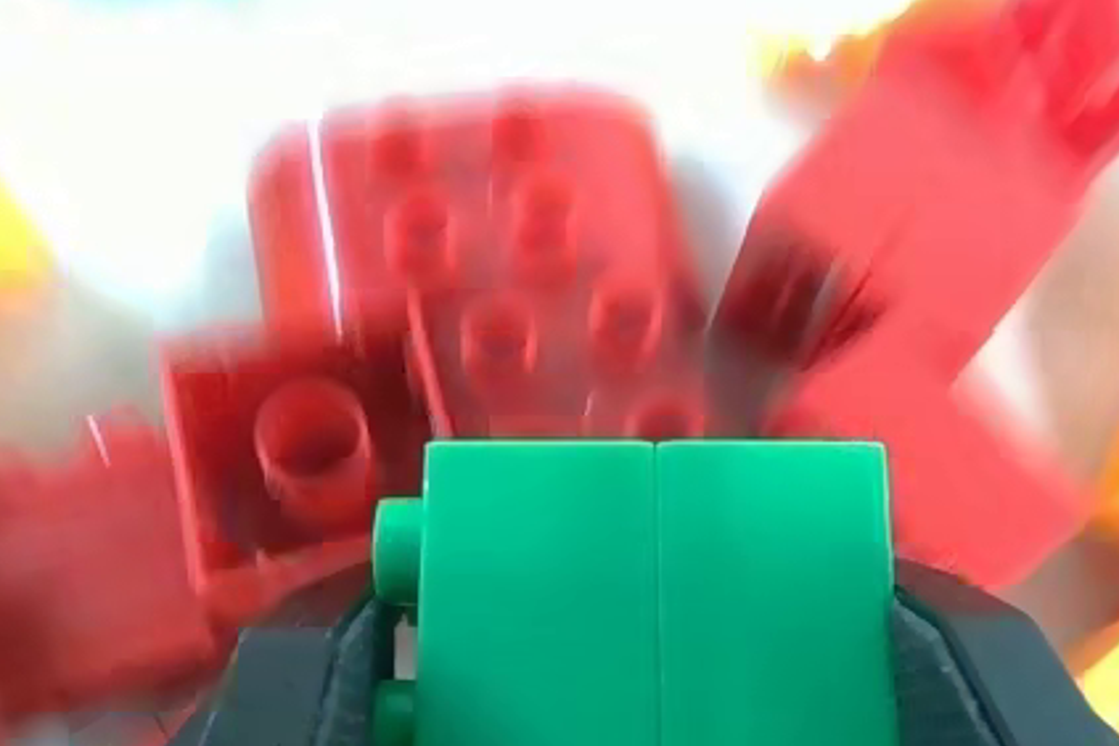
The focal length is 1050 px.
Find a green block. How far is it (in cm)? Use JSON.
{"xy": [644, 630], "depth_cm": 8.7}
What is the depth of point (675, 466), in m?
0.091
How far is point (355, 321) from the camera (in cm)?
11.6
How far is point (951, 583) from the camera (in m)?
0.088
